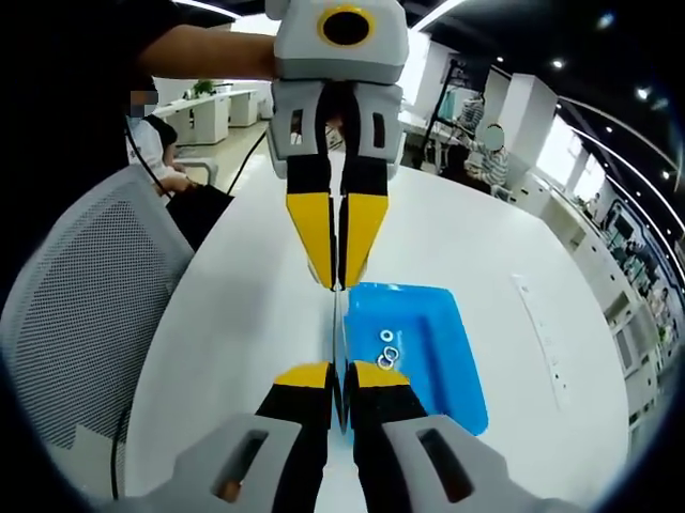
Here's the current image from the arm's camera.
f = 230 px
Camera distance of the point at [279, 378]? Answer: around 8.3 cm
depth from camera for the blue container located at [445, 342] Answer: around 22.6 cm
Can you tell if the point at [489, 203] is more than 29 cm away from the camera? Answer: yes
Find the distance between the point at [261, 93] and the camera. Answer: around 318.0 cm
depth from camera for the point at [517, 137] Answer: around 255.6 cm
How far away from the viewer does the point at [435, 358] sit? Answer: around 22.9 cm
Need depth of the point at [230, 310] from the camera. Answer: around 23.0 cm
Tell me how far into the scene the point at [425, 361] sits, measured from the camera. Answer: around 22.7 cm
